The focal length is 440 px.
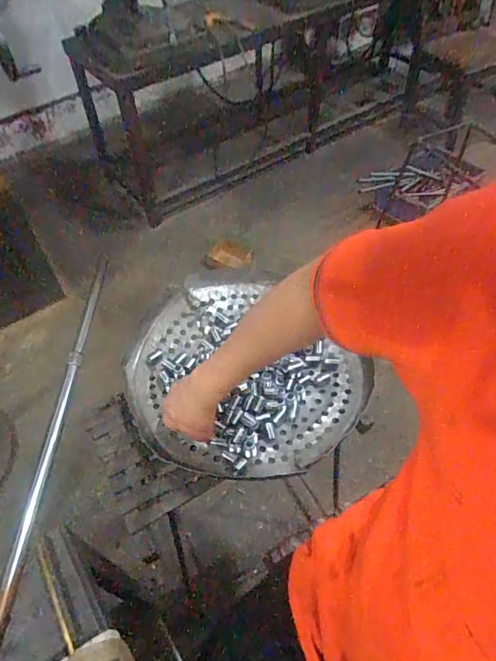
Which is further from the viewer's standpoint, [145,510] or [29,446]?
[29,446]

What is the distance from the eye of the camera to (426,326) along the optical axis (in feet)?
0.840

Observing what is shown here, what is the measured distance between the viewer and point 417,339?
0.266 meters

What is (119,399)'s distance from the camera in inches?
27.23

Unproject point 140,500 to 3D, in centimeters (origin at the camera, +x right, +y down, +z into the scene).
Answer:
(-15.3, 24.4, 59.2)

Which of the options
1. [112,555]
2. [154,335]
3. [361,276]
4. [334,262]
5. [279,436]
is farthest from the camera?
[154,335]

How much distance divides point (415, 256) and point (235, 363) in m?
0.253

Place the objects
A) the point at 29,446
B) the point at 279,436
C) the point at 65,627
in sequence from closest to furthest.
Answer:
the point at 65,627
the point at 279,436
the point at 29,446

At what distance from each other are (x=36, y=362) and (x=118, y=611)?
137.8cm

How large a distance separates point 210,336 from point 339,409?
24.8 centimetres

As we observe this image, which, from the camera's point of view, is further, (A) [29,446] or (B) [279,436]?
(A) [29,446]

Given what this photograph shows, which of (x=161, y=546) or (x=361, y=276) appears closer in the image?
(x=361, y=276)

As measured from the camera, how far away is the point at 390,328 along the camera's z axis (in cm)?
29.0

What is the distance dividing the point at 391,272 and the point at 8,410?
65.93 inches

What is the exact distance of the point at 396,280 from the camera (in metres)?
0.282

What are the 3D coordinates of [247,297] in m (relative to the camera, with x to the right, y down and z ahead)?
(-0.001, -0.057, 0.816)

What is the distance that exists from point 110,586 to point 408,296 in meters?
0.510

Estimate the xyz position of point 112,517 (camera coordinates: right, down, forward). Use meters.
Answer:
(-0.188, 0.260, 0.573)

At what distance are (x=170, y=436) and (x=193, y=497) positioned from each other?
0.098 metres

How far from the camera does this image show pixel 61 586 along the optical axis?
50.2cm

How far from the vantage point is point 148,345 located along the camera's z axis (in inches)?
28.98

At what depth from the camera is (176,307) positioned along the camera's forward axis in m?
0.785

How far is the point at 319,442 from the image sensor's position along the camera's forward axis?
0.633 m
